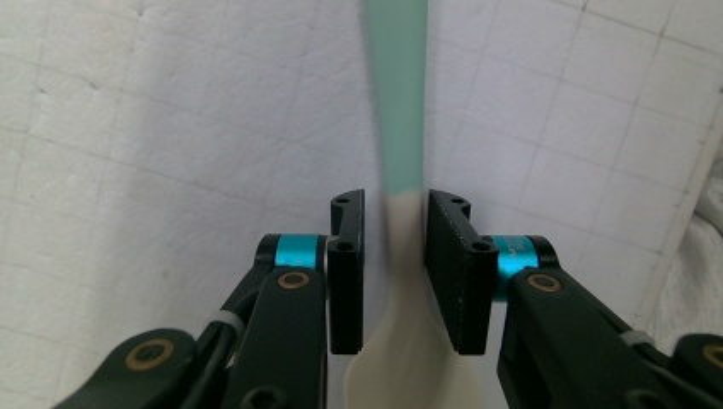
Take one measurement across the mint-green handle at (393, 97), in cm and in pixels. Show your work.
Real size: about 1.4 cm
Opposite edges: (375, 97), (423, 97)
Size in pixels = 423 - 375 = 48 px
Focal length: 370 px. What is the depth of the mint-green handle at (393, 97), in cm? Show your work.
Distance from the camera = focal length * real size / size in pixels = 370 * 1.4 / 48 = 10.8 cm
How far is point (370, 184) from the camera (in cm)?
10.8
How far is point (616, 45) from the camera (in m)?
0.105
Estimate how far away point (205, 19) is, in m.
0.103
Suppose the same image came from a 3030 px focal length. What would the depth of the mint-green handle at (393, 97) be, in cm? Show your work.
Distance from the camera = focal length * real size / size in pixels = 3030 * 1.4 / 48 = 88.4 cm
